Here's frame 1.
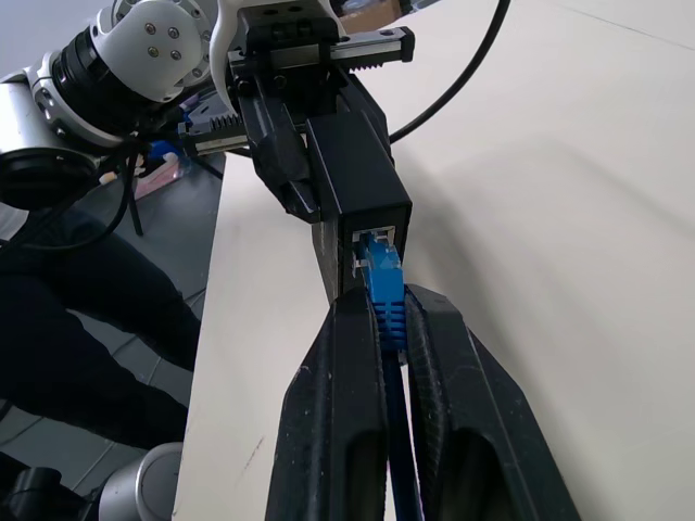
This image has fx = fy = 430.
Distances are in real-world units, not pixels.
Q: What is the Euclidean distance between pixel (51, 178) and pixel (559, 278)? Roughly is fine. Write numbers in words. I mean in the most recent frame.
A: Twenty-eight centimetres
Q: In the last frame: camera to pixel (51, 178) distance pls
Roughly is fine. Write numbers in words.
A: Twenty-five centimetres
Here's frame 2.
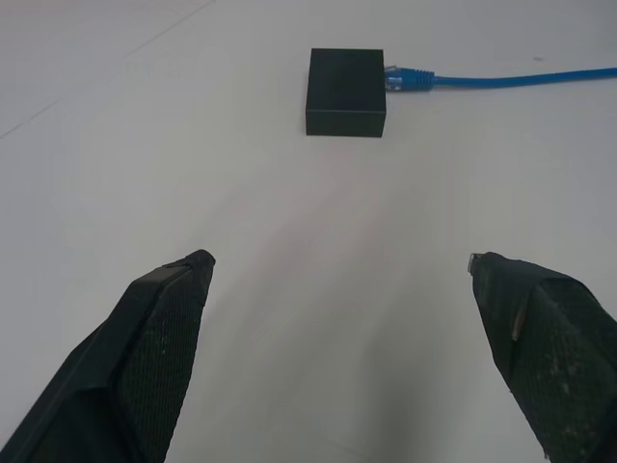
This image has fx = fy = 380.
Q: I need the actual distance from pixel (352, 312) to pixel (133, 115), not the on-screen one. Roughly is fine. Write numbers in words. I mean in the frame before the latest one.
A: Twenty-three centimetres
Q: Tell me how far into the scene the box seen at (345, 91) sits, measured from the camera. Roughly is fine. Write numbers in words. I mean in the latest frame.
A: Twenty-three centimetres
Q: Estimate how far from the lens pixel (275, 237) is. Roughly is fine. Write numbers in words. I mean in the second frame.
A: Twenty centimetres
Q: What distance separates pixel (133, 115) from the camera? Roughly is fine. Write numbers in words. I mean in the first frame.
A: Twenty-five centimetres
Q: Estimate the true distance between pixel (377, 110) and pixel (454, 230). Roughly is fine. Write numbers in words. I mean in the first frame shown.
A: Fourteen centimetres
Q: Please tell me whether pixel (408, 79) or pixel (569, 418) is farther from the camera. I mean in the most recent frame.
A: Pixel (408, 79)
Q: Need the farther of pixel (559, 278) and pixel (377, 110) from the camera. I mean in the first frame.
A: Pixel (559, 278)
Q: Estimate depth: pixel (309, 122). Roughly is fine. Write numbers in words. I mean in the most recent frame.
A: Twenty-three centimetres
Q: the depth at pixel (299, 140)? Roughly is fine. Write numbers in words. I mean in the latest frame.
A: Twenty-four centimetres
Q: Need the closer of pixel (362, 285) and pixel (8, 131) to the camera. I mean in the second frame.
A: Pixel (362, 285)
